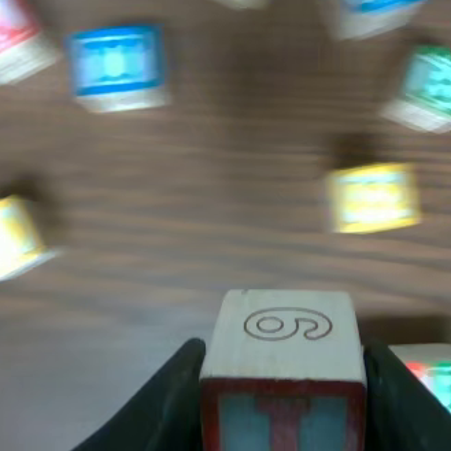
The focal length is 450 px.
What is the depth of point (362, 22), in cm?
22.6
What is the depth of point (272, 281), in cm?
23.6
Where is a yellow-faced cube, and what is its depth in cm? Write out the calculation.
Pixel: (373, 192)
Opposite edges: (368, 166), (378, 230)
Size in pixels = √((378 - 368)² + (230 - 166)²) = 65 px
Real size ≈ 3.1 cm
Distance = focal length · real size / size in pixels = 450 · 3.1 / 65 = 21.5 cm
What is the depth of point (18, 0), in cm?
22.9
